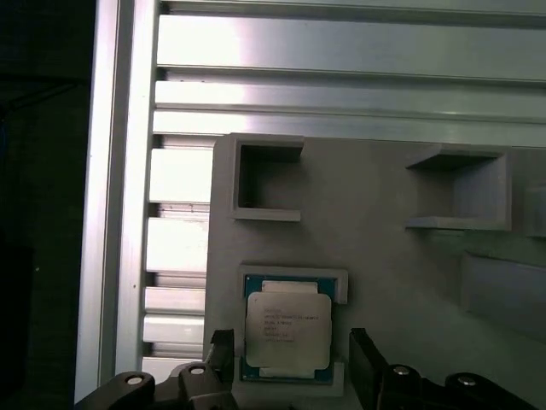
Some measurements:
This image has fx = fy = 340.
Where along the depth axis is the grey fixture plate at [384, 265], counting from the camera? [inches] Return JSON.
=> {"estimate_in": 7.4}
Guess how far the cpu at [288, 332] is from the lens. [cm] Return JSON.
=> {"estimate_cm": 17.1}
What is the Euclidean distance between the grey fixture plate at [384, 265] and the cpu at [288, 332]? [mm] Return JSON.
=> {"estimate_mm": 64}
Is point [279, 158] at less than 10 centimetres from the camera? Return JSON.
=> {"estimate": false}
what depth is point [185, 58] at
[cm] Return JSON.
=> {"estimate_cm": 19.8}
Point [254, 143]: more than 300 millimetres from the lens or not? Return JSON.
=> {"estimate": false}
